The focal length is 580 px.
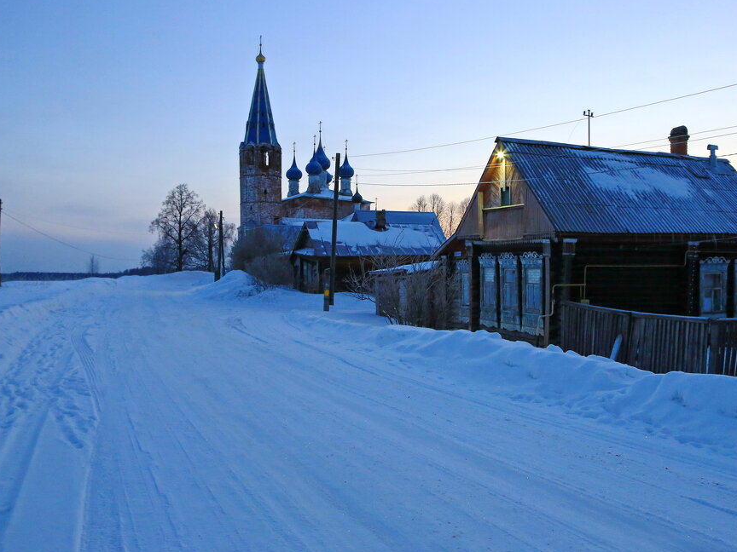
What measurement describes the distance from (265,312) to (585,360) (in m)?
18.0

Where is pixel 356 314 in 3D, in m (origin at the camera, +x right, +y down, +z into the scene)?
(-0.46, 1.53, 22.76)

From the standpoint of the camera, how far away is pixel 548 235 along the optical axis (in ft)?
48.3

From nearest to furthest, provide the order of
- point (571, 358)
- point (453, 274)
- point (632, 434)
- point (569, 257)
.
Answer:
point (632, 434) < point (571, 358) < point (569, 257) < point (453, 274)

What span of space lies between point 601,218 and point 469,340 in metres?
6.86

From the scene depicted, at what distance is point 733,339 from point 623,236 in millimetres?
6094

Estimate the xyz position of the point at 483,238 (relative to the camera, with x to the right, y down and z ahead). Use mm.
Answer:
(3704, -1193, 18303)

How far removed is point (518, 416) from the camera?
711 cm

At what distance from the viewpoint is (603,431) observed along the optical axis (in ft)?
21.0

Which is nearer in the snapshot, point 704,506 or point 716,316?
point 704,506

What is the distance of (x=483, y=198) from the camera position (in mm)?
18258

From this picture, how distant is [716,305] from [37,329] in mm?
20224

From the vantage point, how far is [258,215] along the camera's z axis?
7039 centimetres

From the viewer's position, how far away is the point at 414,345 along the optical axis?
1195cm

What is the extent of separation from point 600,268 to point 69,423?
42.9ft

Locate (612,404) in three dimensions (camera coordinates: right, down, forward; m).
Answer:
(3.15, 1.65, 7.19)

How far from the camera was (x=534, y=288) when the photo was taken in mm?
16012

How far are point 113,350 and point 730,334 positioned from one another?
12.6 m

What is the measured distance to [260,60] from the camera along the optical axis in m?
69.3

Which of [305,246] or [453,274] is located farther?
[305,246]

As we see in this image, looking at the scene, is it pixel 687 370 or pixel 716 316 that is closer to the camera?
pixel 687 370

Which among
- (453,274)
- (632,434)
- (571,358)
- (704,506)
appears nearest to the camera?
(704,506)

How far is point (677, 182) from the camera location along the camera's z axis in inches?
700
